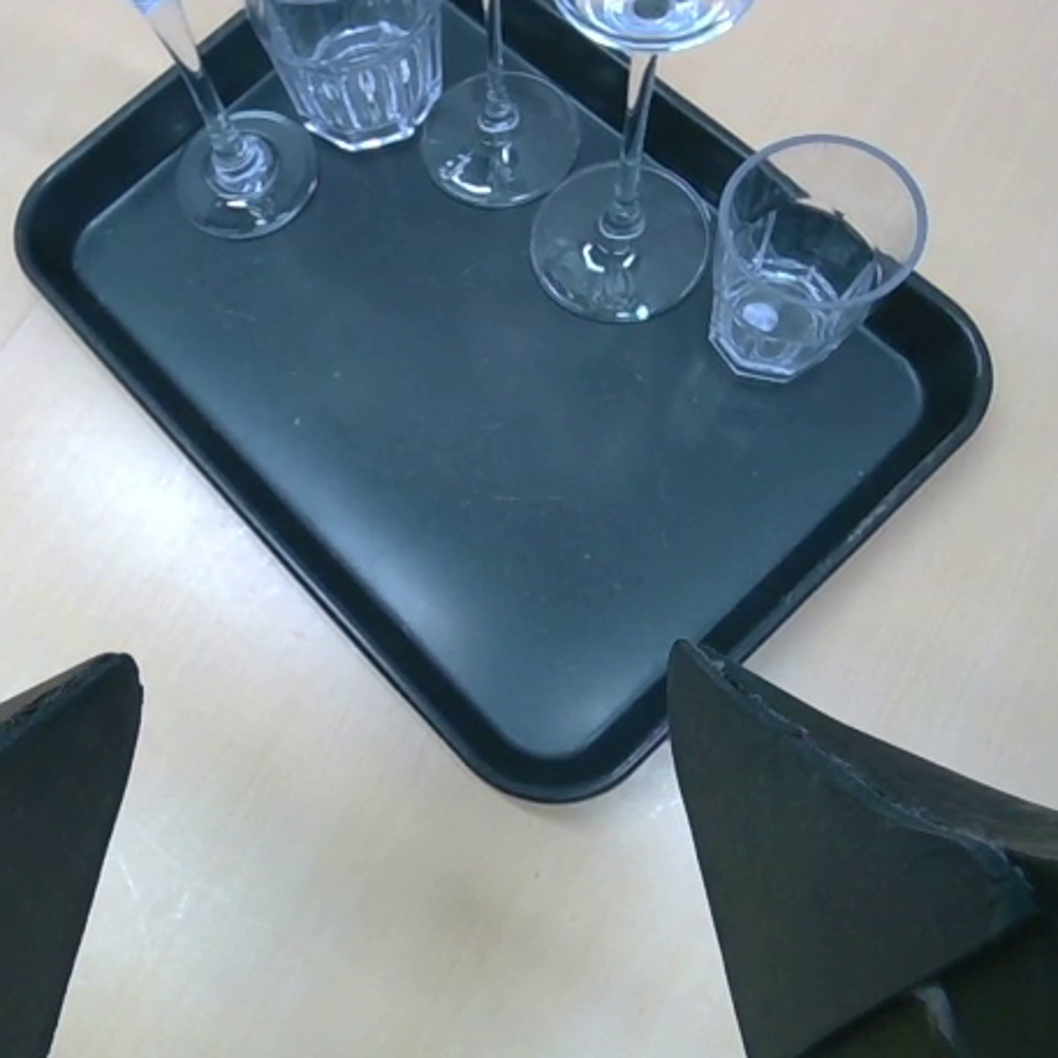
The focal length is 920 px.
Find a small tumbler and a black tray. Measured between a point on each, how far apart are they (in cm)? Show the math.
Small tumbler: pixel (823, 221), depth ≈ 32.9 cm
Black tray: pixel (524, 496), depth ≈ 35.0 cm
Gap across the image ≈ 14.5 cm
Depth gap = 35.0 − 32.9 = 2.1 cm
Distance = √(gap across the image² + depth gap²) = √(14.5² + 2.1²) = 14.7 cm
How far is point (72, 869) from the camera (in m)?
0.121
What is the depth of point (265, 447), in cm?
36.9
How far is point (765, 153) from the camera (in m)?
0.299
